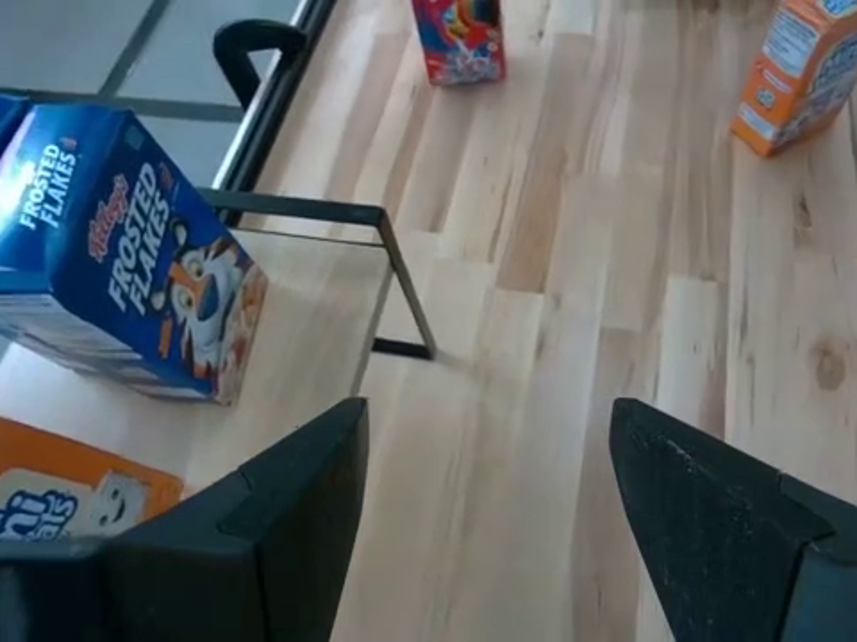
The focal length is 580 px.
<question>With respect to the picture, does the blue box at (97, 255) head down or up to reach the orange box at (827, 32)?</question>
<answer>up</answer>
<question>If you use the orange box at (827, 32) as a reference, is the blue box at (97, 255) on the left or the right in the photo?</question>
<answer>left</answer>
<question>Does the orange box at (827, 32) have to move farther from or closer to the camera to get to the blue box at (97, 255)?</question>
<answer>closer</answer>
